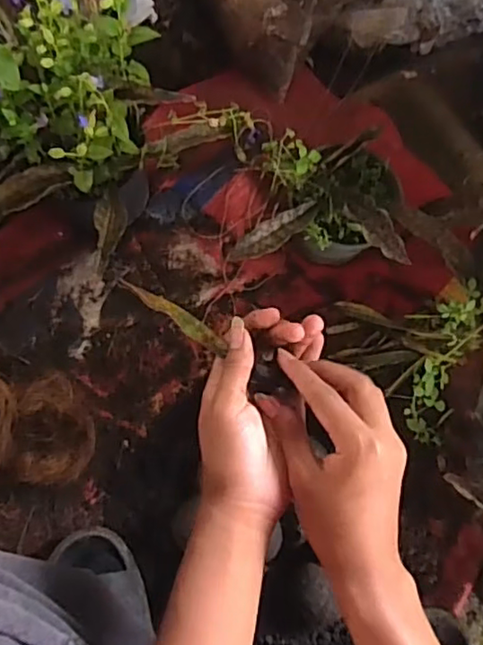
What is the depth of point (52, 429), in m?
0.630
